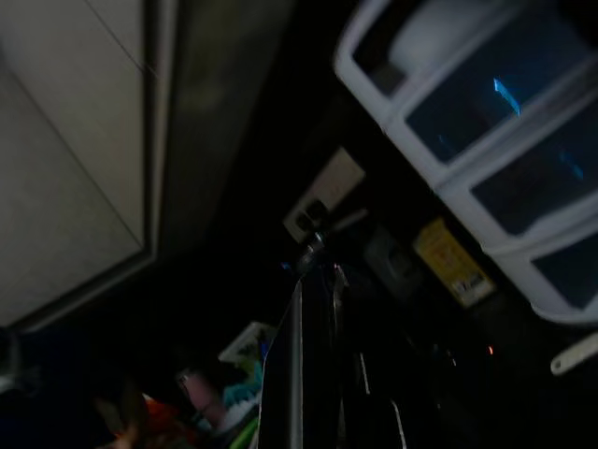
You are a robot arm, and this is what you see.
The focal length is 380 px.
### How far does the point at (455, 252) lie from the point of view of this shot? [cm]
roughly 55.7 centimetres

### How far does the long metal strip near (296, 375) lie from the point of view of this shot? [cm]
roughly 6.8 centimetres

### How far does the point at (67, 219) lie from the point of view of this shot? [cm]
roughly 91.4 centimetres

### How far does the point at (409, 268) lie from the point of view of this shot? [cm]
roughly 58.4 centimetres

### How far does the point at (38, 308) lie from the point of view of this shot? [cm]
roughly 89.3 centimetres

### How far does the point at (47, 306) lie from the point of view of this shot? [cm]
roughly 91.3 centimetres

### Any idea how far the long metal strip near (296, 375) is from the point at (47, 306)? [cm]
roughly 106.1 centimetres

